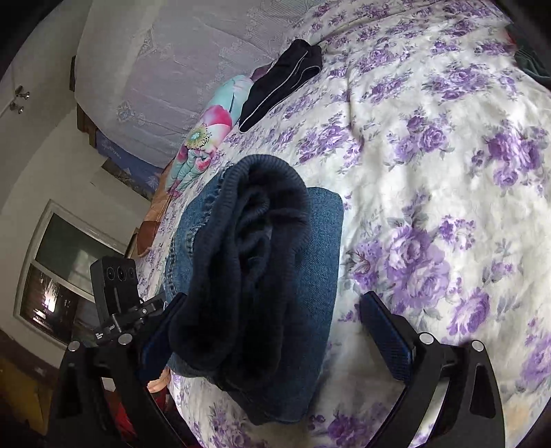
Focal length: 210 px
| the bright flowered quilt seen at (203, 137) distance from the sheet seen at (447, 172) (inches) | 23.5 |
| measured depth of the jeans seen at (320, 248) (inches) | 4.5 |
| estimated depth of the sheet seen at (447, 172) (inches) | 3.6 |
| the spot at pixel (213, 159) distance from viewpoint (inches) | 21.3 |
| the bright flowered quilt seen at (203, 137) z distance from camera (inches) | 21.2 |
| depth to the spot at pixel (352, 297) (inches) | 4.3 |
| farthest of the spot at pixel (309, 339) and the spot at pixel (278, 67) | spot at pixel (278, 67) |
